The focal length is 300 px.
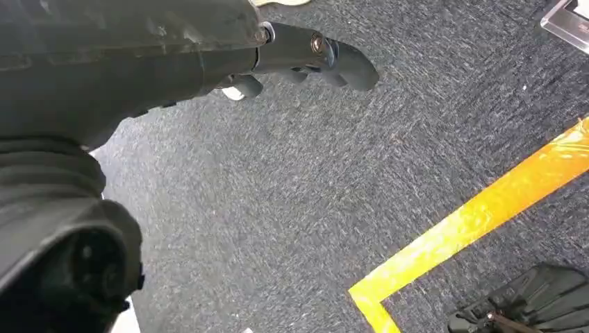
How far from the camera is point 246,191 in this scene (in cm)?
95.9

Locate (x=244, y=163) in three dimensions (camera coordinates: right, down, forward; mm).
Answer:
(-159, -15, 964)

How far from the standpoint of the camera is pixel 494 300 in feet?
1.566

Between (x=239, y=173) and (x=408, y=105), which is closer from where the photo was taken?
(x=408, y=105)

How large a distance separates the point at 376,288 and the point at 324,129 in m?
0.383

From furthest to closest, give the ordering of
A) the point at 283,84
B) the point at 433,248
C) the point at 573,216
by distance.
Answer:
1. the point at 283,84
2. the point at 433,248
3. the point at 573,216

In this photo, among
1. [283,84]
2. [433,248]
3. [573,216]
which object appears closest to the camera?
[573,216]

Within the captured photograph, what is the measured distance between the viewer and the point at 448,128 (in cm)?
54.6

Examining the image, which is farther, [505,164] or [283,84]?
[283,84]

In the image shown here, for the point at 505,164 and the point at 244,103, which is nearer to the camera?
the point at 505,164

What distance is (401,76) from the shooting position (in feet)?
1.993

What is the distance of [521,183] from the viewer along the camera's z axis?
1.543 ft

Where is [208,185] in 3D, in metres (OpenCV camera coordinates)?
(-0.314, 0.065, 1.113)

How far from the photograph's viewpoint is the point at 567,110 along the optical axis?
1.430ft

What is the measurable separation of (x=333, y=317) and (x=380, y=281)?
182mm

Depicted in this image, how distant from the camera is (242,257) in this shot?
3.232 ft

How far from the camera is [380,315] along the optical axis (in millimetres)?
645

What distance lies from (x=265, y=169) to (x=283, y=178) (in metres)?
0.076

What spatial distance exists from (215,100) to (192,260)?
0.636m

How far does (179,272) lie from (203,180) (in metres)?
0.443

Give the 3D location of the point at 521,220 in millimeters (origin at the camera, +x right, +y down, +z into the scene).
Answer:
(359, 83, 470)

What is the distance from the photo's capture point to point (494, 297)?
0.479 m

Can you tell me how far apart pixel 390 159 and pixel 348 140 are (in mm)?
114
